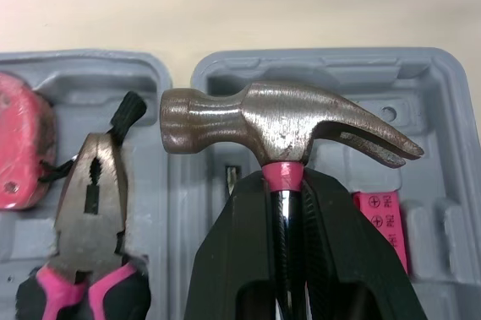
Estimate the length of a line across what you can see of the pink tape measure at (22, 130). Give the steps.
Actual size ~ 5.7 cm
Edges: (22, 79), (22, 208)
Size in pixels = 208 - 79 = 129 px
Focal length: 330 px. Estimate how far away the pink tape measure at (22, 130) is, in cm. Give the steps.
Depth = focal length * actual size / size in pixels = 330 * 5.7 / 129 = 14.6 cm
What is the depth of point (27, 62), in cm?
15.3
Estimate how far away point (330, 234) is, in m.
0.066
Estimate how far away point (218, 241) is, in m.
0.068
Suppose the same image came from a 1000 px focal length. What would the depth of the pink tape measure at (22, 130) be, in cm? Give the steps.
Depth = focal length * actual size / size in pixels = 1000 * 5.7 / 129 = 44.2 cm
